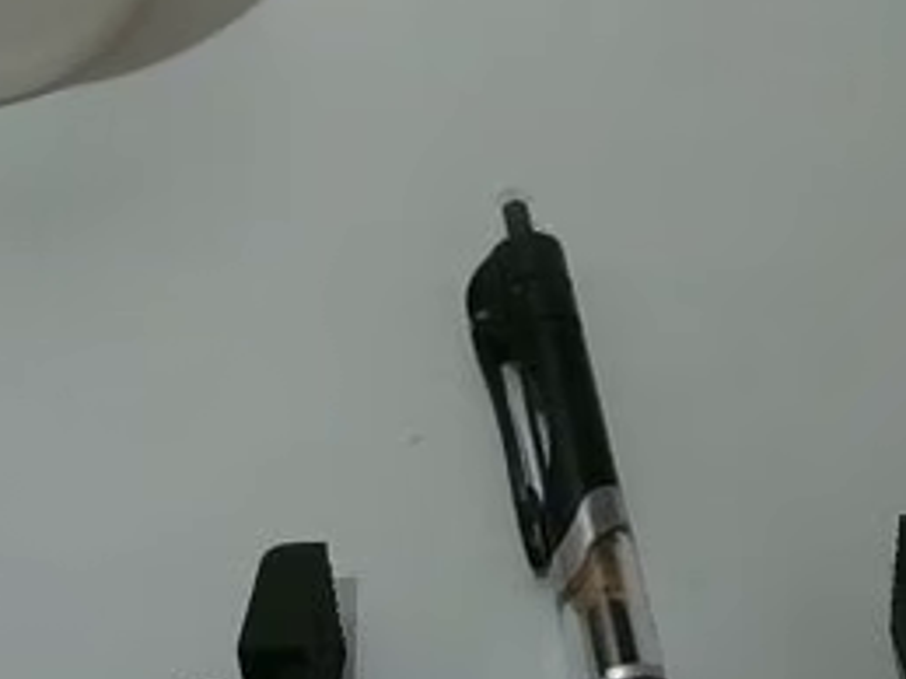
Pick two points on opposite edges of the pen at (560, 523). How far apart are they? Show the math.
True size: about 1.5 cm
Edges: (523, 533), (625, 508)
Size in pixels = sqrt((625 - 523)^2 + (533 - 508)^2) = 105 px
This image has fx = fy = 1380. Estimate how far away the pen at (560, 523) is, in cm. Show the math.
Distance = focal length * true size / size in pixels = 1380 * 1.5 / 105 = 19.7 cm
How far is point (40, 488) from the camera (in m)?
0.20
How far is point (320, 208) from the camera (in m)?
0.23
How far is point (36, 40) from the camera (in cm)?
23.6
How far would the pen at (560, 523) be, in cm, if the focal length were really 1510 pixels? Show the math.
Distance = focal length * true size / size in pixels = 1510 * 1.5 / 105 = 21.6 cm
